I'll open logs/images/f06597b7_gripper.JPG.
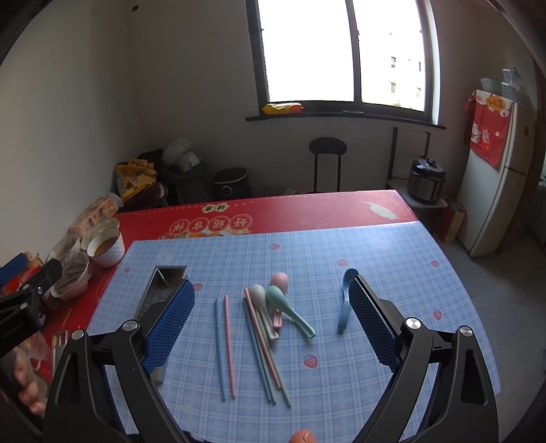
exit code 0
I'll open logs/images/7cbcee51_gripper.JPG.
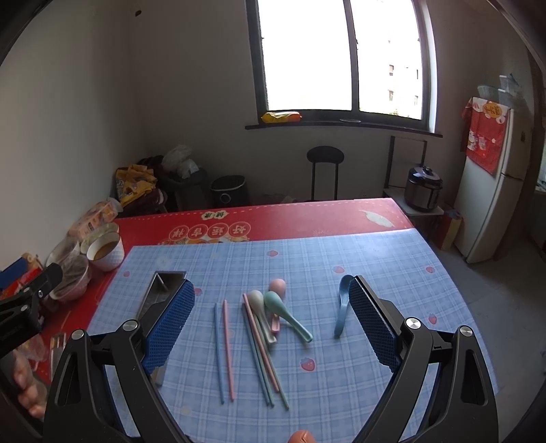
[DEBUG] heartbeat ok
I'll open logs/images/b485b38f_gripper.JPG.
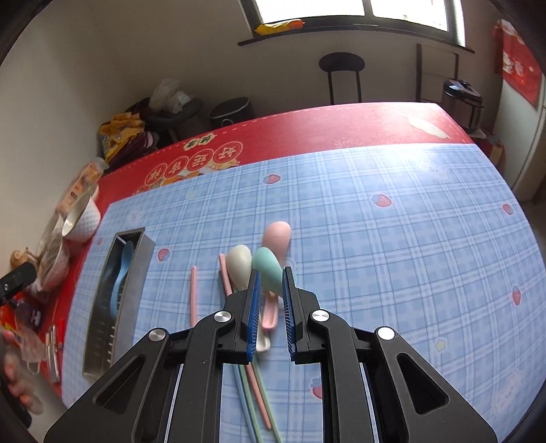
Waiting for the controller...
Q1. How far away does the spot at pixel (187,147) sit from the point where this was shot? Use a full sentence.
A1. The spot at pixel (187,147) appears at a camera distance of 530 mm.

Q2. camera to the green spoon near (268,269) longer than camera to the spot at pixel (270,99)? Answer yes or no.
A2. No

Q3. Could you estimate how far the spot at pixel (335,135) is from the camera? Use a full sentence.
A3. The distance from the camera to the spot at pixel (335,135) is 385 mm.

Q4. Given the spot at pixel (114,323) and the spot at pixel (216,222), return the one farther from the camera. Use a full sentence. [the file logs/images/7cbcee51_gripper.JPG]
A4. Comparing the spot at pixel (216,222) and the spot at pixel (114,323), the more distant object is the spot at pixel (216,222).

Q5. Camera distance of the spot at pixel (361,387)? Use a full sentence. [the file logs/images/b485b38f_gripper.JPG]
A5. By my estimate, the spot at pixel (361,387) is 43 mm from the camera.

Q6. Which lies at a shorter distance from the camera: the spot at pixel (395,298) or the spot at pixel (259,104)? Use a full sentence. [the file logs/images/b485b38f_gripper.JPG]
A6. Of the spot at pixel (395,298) and the spot at pixel (259,104), the lower depth value goes to the spot at pixel (395,298).

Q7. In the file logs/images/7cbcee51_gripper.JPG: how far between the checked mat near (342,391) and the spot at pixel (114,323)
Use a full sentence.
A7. As the crow flies, the checked mat near (342,391) to the spot at pixel (114,323) is 534 mm.

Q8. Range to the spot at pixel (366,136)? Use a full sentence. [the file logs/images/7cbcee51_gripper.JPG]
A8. The photo places the spot at pixel (366,136) at a depth of 1274 mm.

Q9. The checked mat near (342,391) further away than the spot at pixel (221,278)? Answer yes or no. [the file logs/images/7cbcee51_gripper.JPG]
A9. No

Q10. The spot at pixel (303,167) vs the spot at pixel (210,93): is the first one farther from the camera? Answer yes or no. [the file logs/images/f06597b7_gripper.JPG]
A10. Yes

